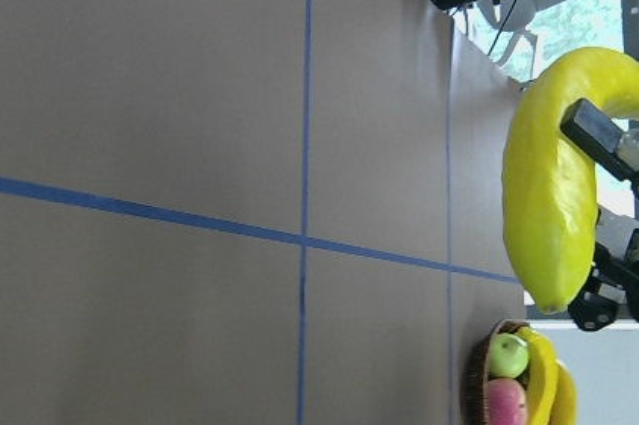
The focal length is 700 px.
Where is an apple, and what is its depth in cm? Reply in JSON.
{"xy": [508, 348], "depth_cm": 110.7}
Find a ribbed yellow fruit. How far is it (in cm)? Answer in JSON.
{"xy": [548, 174], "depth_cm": 30.1}
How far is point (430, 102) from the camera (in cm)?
104.5
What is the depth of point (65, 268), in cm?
47.9
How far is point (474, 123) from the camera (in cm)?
120.1
